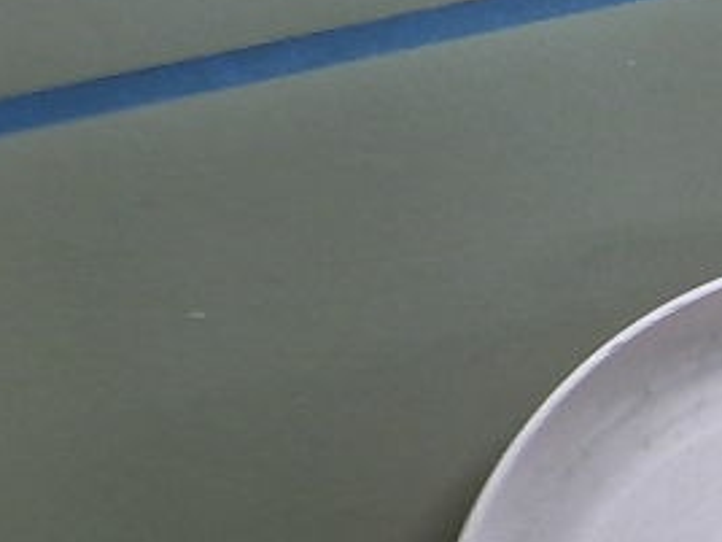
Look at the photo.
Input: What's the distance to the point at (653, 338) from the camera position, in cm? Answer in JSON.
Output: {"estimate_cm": 32.4}
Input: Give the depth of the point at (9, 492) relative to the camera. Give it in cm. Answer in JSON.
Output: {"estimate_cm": 30.8}
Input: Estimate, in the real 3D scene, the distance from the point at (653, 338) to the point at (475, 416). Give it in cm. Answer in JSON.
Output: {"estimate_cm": 4.9}
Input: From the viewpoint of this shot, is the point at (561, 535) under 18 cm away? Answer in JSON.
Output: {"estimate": false}
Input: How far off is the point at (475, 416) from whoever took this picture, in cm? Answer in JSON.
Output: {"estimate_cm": 33.4}
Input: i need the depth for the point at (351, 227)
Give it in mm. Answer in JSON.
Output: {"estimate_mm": 332}
